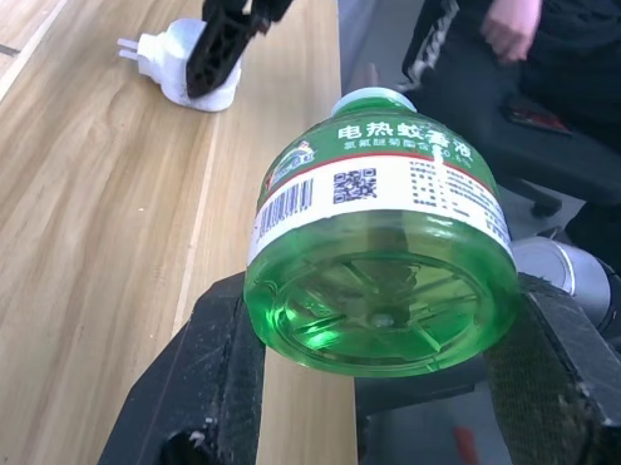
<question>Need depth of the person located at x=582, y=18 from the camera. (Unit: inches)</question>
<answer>Its depth is about 34.7 inches.</answer>
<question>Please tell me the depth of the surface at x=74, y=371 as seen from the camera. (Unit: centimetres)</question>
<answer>Roughly 23.2 centimetres from the viewpoint.</answer>
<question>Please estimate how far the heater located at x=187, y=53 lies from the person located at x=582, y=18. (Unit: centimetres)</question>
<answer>Looks like 83.7 centimetres.</answer>
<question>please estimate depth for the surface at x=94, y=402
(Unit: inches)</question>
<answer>Estimated at 8.9 inches.</answer>
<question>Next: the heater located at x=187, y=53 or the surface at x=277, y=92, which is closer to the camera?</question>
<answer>It's the heater located at x=187, y=53.</answer>
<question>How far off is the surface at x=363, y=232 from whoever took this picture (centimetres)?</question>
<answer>Roughly 6.6 centimetres.</answer>
